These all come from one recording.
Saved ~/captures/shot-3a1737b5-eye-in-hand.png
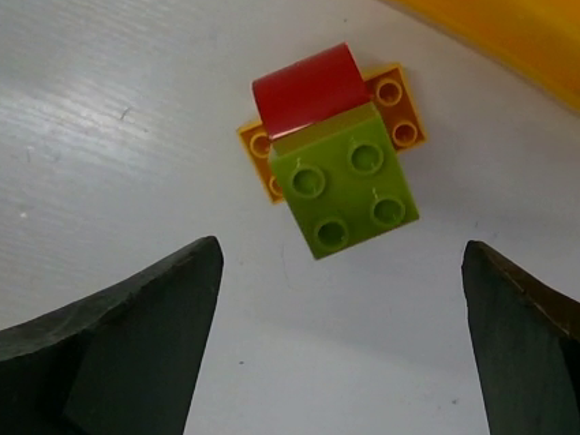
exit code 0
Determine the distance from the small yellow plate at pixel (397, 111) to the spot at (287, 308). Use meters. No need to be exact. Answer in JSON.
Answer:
{"estimate_m": 0.10}
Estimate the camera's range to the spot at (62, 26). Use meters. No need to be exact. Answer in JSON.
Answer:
{"estimate_m": 0.19}
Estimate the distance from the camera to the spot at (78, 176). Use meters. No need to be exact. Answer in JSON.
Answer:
{"estimate_m": 0.22}
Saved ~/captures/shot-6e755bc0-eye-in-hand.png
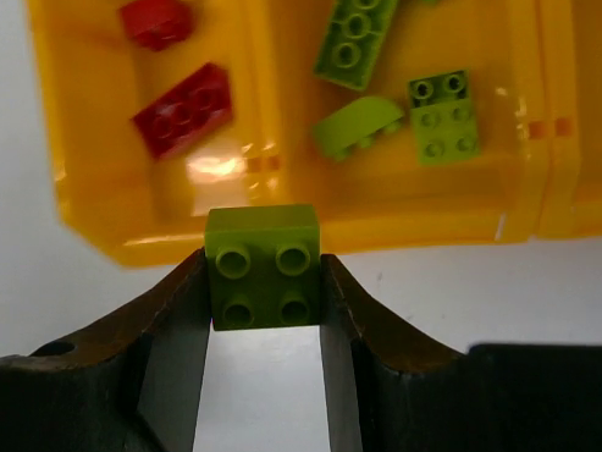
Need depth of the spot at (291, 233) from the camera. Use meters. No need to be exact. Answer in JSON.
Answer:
{"estimate_m": 0.13}
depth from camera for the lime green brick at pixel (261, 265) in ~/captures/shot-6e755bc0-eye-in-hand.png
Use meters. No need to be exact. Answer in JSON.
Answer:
{"estimate_m": 0.13}
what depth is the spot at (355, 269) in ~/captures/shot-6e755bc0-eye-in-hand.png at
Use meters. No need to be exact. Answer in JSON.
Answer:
{"estimate_m": 0.30}
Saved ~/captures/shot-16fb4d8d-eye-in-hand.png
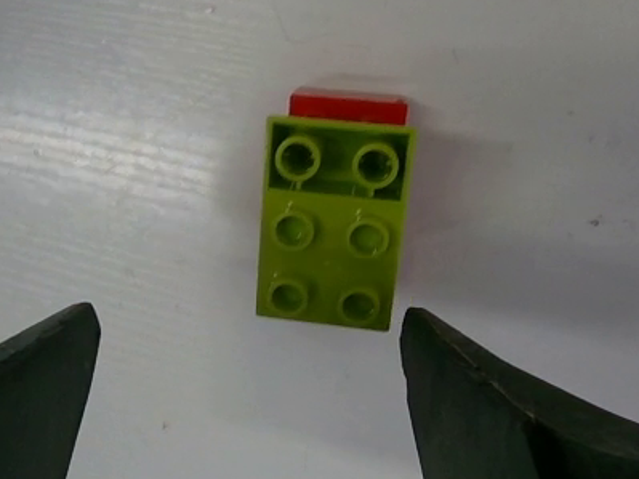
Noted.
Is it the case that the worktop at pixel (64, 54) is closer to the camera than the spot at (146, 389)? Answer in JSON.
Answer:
{"estimate": true}
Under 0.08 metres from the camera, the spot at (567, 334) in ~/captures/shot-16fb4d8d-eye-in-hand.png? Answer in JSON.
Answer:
{"estimate": false}
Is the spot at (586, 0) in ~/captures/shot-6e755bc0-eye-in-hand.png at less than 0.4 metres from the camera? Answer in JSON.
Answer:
{"estimate": true}
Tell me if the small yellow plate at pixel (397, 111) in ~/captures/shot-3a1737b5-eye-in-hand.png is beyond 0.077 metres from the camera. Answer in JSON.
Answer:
{"estimate": true}
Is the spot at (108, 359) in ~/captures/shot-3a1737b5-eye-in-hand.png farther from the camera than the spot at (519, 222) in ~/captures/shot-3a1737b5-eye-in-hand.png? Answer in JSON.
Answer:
{"estimate": false}
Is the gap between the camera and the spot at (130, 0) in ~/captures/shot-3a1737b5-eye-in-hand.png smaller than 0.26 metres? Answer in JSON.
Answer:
{"estimate": true}
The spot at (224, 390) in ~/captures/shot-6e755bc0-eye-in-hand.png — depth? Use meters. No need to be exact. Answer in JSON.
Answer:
{"estimate_m": 0.34}
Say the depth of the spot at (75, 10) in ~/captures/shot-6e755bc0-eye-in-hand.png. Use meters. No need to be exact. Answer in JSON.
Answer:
{"estimate_m": 0.25}
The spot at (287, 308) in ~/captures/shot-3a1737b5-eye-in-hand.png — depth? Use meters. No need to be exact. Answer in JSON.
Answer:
{"estimate_m": 0.24}
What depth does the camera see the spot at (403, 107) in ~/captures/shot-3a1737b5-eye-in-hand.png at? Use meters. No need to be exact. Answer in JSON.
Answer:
{"estimate_m": 0.19}
